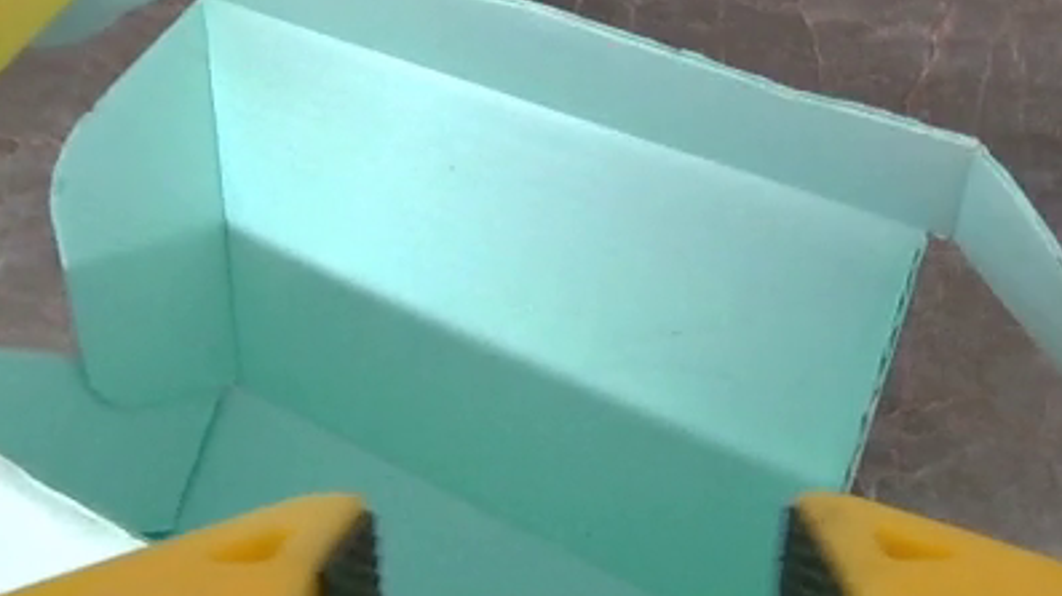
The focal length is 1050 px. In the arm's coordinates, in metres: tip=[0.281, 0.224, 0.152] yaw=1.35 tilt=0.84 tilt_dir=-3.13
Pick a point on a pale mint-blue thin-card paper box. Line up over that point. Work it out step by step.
Pale mint-blue thin-card paper box: at (520, 273)
Going straight down, the gripper lands at: (723, 539)
Error right in the image ≈ -0.032 m
Error up in the image ≈ 0.045 m
Image right, in the arm's axes = (cos(yaw), sin(yaw)) = (cos(1.35), sin(1.35)) = (0.219, 0.976)
Image up, in the arm's axes = (-sin(yaw), cos(yaw)) = (-0.976, 0.219)
Move = error right * image right + error up * image up = -0.032 * (0.219, 0.976) + 0.045 * (-0.976, 0.219) = (-0.051, -0.021) m
Goal = tip + move = (0.281, 0.224) + (-0.051, -0.021) = (0.230, 0.203) m
Distance to move = sqrt((-0.051)^2 + (-0.021)^2) = 0.055 m
Lined up to begin with (within 0.02 m)? 0.055 >= 0.02, so no
